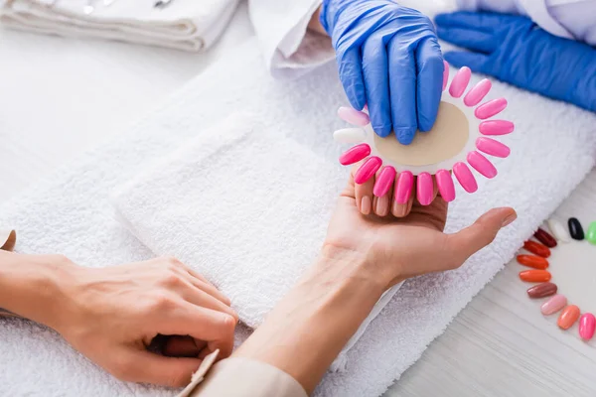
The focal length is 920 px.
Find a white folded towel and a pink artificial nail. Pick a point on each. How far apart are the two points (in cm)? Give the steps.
White folded towel: pixel (238, 210), depth ≈ 86.0 cm
Pink artificial nail: pixel (493, 147), depth ≈ 77.9 cm
Gap in the image plane ≈ 22.8 cm
Depth gap = 86.0 − 77.9 = 8.1 cm
Straight-line distance = √(gap in the image plane² + depth gap²) = √(22.8² + 8.1²) = 24.2 cm
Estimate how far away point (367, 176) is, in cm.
80.6
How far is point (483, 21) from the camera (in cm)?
104.8
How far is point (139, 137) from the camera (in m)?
0.968
